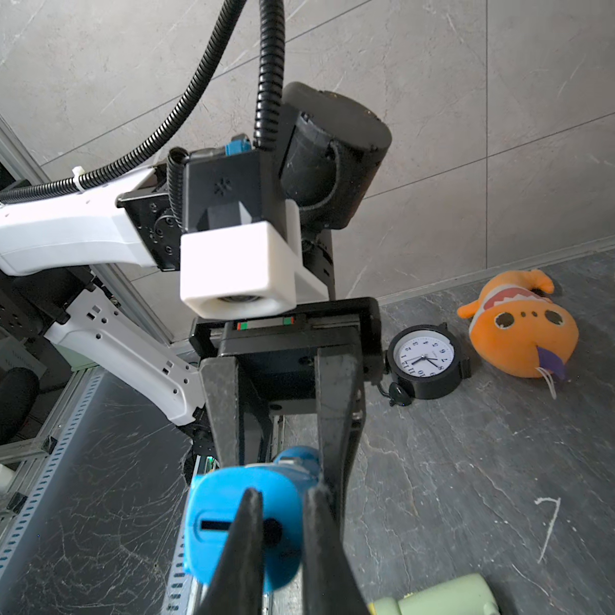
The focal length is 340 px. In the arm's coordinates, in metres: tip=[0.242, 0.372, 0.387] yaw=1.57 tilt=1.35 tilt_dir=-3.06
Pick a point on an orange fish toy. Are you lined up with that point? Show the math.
Orange fish toy: pixel (517, 330)
Spot straight below the gripper: below the picture
Gap right in the picture ≈ 0.204 m
Gap up in the picture ≈ 0.272 m
Picture right, in the arm's axes = (cos(yaw), sin(yaw)) = (cos(1.57), sin(1.57)) = (0.001, 1.000)
Picture up, in the arm's axes = (-sin(yaw), cos(yaw)) = (-1.000, 0.001)
Move = gap right × picture right + gap up × picture up = 0.204 × (0.001, 1.000) + 0.272 × (-1.000, 0.001) = (-0.272, 0.204) m
Target = tip + move = (0.242, 0.372) + (-0.272, 0.204) = (-0.030, 0.576) m
Distance to move = √((-0.272)² + 0.204²) = 0.340 m
Lined up (within 0.02 m)? 0.340 ≥ 0.02, so no
